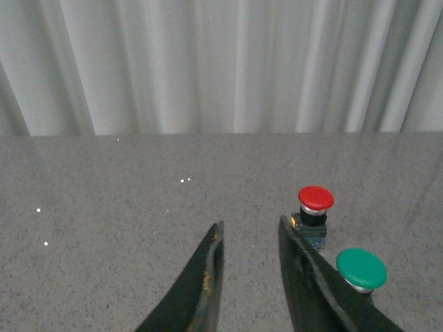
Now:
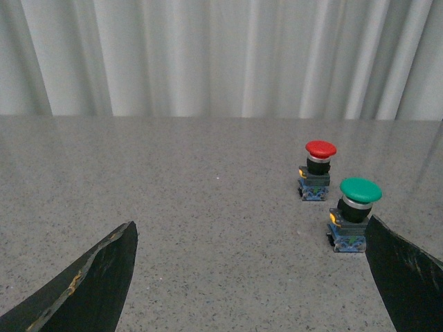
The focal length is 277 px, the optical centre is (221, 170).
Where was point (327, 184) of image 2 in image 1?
[324, 234]
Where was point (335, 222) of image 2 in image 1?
hidden
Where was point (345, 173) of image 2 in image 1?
[345, 210]
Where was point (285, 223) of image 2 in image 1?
[275, 286]
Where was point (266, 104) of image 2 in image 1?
[259, 117]
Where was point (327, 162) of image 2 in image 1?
[323, 214]
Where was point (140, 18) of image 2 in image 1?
[117, 29]
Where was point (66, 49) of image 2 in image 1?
[38, 65]
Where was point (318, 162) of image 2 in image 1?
[312, 215]
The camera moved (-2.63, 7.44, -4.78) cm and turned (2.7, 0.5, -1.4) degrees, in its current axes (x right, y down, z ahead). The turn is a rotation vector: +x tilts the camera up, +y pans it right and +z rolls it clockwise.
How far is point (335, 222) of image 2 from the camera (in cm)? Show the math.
In image 1: hidden, so can't triangulate
Depth by eye ≈ 27.7 cm
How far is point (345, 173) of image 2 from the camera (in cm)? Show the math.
In image 1: (345, 210)
Lens distortion: small
With the camera's turn undone = (345, 210) rotated by (-2.7, -0.5, 1.4) degrees = (342, 226)
Parallax in y = 226 − 173 = 53 px
Pixels from centre = 226 − 170 = 56 px
Depth = (focal length × move down − pixels from centre × move ahead) ÷ parallax = (277 × 7.44 − 56 × (-4.78)) ÷ 53 = (2060.88 − (-267.68)) ÷ 53 = 2328.56 ÷ 53 = 43.9 cm
